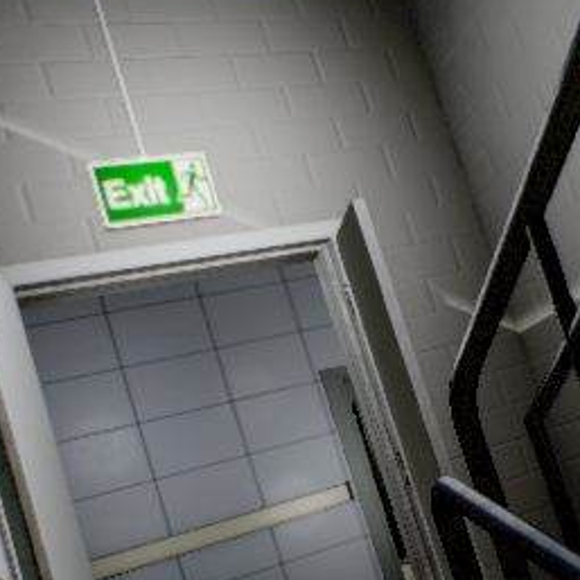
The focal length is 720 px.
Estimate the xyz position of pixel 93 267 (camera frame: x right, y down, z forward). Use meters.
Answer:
(-0.75, -0.06, 2.93)

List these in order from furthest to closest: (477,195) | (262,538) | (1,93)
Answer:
(262,538) → (477,195) → (1,93)

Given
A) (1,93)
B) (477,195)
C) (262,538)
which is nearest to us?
(1,93)

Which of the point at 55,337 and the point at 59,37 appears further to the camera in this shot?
the point at 55,337

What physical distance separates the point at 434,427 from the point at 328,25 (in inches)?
81.5

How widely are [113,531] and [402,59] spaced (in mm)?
4004

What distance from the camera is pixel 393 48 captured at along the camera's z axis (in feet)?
12.6

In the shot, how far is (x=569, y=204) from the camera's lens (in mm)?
3032

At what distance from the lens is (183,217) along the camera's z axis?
3.11 m

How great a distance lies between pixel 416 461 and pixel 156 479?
3.49 meters

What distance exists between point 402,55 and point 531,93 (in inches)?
33.5

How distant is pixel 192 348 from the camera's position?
6.36 metres

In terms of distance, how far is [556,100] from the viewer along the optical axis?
3.35ft

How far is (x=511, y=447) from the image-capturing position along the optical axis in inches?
125

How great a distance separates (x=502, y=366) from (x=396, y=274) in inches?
26.0

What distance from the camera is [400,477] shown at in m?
3.01

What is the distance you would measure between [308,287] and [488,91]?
3.65m

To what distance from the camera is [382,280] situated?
9.34 feet

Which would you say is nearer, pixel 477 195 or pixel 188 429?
pixel 477 195

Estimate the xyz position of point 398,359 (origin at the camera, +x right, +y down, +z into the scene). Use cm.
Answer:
(43, 29, 281)

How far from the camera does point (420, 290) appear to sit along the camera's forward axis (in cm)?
335

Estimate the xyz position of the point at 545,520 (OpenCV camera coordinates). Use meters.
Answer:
(1.17, 1.05, 3.08)
